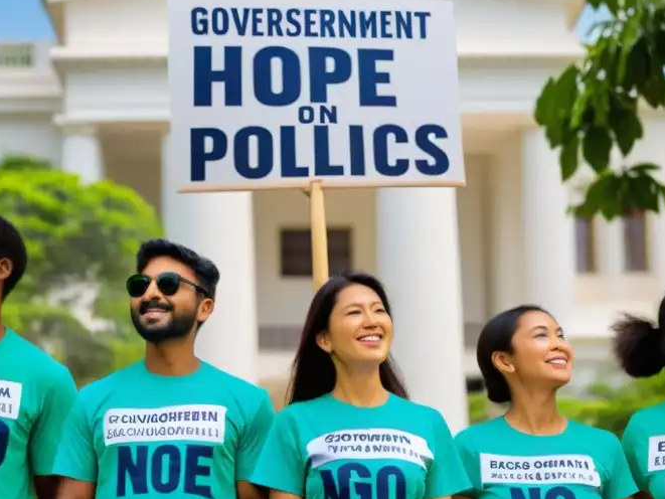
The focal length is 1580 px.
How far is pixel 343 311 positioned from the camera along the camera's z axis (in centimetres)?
454

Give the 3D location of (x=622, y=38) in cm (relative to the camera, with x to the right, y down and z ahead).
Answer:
(115, -83, 629)

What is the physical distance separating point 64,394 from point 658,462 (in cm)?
178

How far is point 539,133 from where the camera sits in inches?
1163

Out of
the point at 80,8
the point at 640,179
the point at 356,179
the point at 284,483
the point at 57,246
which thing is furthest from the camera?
the point at 80,8

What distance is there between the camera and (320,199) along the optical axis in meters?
5.59

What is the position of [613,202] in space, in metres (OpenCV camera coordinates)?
(1.32, -0.22, 7.41)

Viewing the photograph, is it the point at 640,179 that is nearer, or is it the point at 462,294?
the point at 640,179

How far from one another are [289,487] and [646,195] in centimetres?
354

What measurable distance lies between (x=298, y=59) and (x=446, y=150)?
64 cm

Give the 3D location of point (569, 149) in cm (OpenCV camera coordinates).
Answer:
(100, -42, 667)

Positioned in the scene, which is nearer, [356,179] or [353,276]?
[353,276]

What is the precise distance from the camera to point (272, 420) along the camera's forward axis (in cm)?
451

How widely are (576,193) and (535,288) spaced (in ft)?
7.47

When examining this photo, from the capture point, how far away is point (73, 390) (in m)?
4.67

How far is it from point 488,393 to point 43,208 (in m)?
17.5

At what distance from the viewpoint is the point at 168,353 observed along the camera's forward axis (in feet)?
14.8

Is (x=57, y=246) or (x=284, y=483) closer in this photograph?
(x=284, y=483)

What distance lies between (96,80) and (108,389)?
24570mm

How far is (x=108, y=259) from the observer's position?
21899 mm

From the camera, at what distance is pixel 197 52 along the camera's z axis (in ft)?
18.8

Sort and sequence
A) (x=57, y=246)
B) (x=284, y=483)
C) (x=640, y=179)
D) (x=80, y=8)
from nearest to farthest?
1. (x=284, y=483)
2. (x=640, y=179)
3. (x=57, y=246)
4. (x=80, y=8)

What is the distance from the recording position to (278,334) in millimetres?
31066
